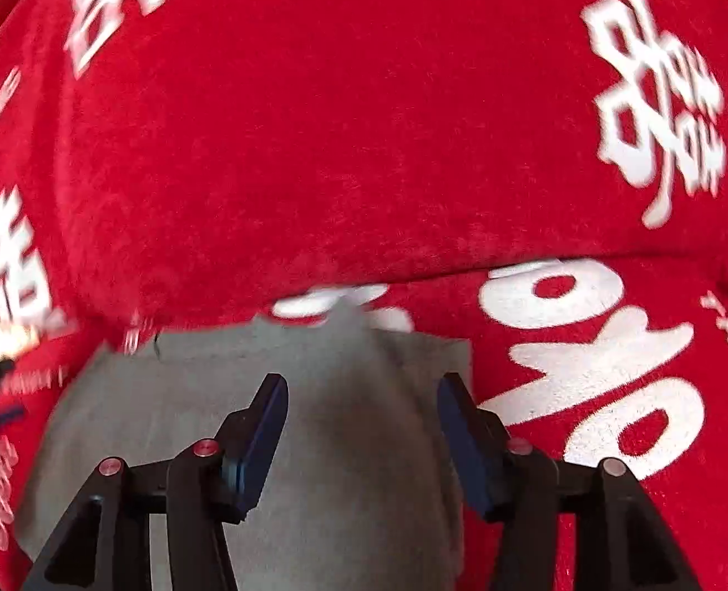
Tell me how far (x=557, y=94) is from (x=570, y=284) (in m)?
0.146

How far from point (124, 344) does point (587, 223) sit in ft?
1.637

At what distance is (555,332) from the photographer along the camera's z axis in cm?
21.5

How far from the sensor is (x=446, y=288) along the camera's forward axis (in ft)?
0.874

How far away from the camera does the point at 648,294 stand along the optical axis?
0.706 ft

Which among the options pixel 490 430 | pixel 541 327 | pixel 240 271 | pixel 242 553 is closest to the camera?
pixel 490 430

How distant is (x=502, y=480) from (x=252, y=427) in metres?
0.068

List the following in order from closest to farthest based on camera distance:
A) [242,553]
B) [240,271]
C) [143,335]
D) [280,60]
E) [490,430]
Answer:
[490,430] < [242,553] < [280,60] < [240,271] < [143,335]

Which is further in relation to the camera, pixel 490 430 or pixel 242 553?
pixel 242 553

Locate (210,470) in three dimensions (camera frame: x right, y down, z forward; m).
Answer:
(-0.037, 0.043, 0.070)

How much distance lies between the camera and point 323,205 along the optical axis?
0.226 meters

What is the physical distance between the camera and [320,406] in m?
0.203

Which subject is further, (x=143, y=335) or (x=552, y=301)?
(x=143, y=335)

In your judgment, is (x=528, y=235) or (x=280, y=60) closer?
(x=280, y=60)

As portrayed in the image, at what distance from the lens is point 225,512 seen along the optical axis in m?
0.064

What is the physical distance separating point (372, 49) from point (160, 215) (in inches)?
8.06

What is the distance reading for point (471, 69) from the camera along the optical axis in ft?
0.531

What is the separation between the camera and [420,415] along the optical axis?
0.180 metres

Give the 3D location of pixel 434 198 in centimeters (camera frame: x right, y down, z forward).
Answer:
(4.7, -6.4, 21.5)

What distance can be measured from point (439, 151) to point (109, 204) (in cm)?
28.3

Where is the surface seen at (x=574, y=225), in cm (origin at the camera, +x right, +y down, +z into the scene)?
(15.7, -5.2, 21.8)

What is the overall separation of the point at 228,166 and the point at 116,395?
236 millimetres

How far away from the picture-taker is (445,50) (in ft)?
0.519
